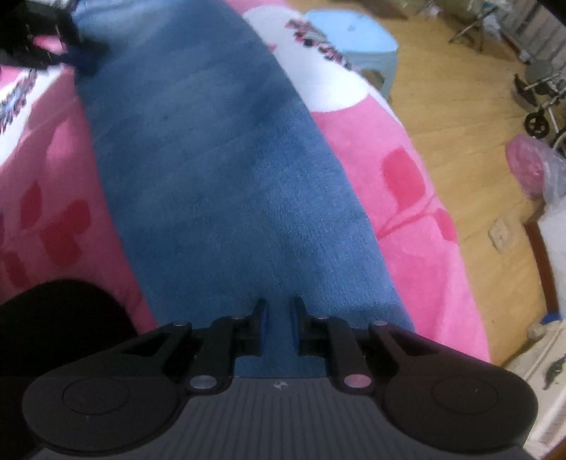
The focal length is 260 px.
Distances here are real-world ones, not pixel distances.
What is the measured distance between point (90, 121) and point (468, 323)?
0.37 meters

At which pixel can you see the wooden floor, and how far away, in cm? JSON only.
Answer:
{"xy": [456, 117], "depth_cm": 80.8}

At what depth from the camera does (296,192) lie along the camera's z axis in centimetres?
15.7

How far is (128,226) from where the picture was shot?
6.28 inches

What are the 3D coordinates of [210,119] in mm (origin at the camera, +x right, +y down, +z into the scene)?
(-49, -86, 167)

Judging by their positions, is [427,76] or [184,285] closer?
[184,285]

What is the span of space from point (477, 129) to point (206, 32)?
111.4 centimetres

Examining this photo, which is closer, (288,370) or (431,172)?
(288,370)

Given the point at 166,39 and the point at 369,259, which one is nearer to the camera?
the point at 369,259

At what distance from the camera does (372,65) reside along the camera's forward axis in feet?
1.84

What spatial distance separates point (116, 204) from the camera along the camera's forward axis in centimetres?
16.4

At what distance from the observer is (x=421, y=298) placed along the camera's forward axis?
0.16 m

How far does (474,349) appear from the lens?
0.16 m

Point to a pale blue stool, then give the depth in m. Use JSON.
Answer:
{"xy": [357, 39], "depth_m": 0.529}

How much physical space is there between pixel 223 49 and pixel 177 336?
220 millimetres

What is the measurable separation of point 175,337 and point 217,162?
116mm

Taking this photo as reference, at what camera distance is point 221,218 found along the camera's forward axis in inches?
6.05

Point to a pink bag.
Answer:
(531, 166)

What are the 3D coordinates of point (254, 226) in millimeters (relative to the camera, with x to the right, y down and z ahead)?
(-15, -9, 153)

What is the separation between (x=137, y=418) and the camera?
40 mm

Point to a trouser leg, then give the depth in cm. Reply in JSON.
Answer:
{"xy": [226, 184], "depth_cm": 15.7}
